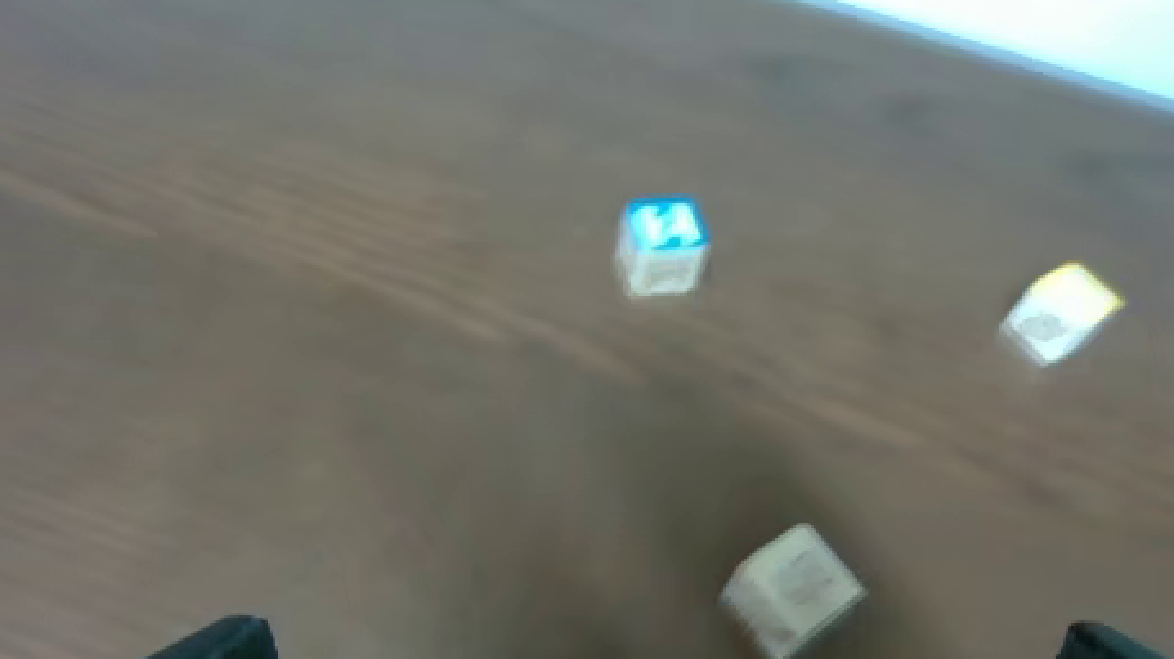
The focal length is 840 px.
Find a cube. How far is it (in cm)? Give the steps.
Location: (791, 595)
Opposite edges: (747, 626), (833, 556)
Size in pixels = sqrt((833 - 747)**2 + (626 - 556)**2) = 111 px
True size ~ 3.7 cm
Distance from the camera = focal length * true size / size in pixels = 840 * 3.7 / 111 = 28.0 cm
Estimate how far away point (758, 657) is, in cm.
28.6
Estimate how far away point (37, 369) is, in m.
0.305
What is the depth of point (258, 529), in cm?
28.4
